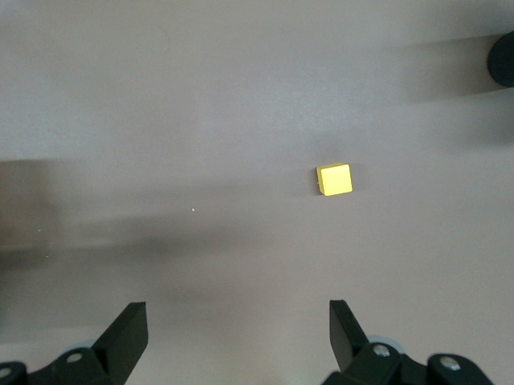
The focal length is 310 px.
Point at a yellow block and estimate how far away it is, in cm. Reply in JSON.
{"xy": [336, 179], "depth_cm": 54.9}
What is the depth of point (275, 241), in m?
0.618
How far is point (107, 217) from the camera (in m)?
0.611
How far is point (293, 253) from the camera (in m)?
0.621
